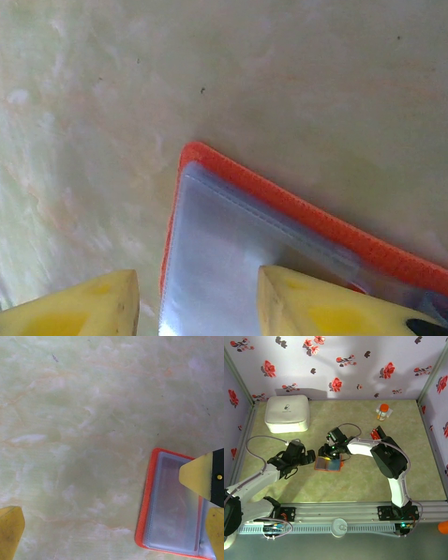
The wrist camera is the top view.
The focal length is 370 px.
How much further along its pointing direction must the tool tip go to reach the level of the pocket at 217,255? That'd be 0.015 m.
